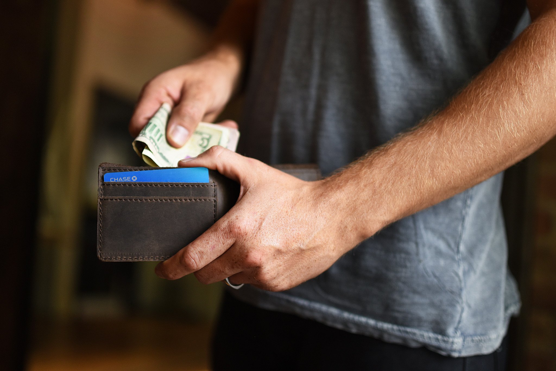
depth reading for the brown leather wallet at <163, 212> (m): 0.387
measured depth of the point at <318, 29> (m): 0.517
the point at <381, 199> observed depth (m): 0.393
